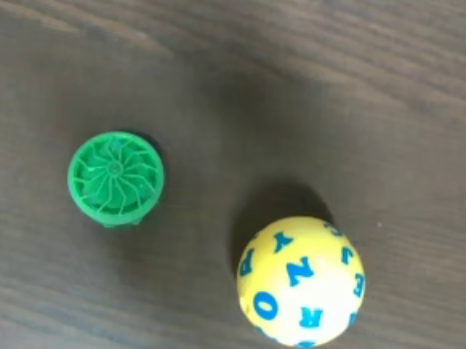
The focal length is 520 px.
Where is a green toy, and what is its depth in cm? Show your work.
Position in the image: (116, 170)
Edges: (84, 212), (148, 143)
Size in pixels = √((148 - 84)² + (212 - 143)²) = 94 px
True size ≈ 5.1 cm
Depth = focal length · true size / size in pixels = 520 · 5.1 / 94 = 28.2 cm
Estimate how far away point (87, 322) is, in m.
0.284
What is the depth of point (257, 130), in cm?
33.1
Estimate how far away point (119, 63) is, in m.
0.332
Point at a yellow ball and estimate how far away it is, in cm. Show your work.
Position in the image: (301, 280)
Edges: (301, 218), (301, 346)
Size in pixels = 346 - 218 = 128 px
True size ≈ 6.2 cm
Depth = focal length · true size / size in pixels = 520 · 6.2 / 128 = 25.2 cm
